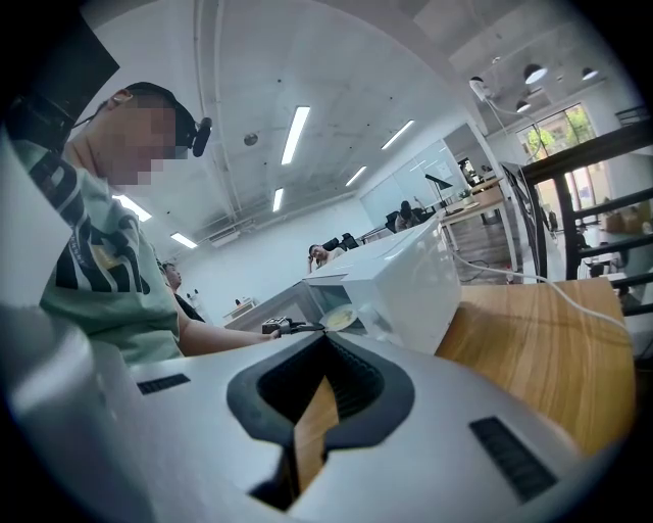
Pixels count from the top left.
Point <330, 167> is at a depth of 16.8 ft.
Point <222, 145> is at a depth of 6.2 ft.
Point <281, 140> is at a depth of 9.4 ft.
Point <210, 164> is at a depth of 6.7 ft.
Point <290, 143> is at a depth of 6.8 ft.
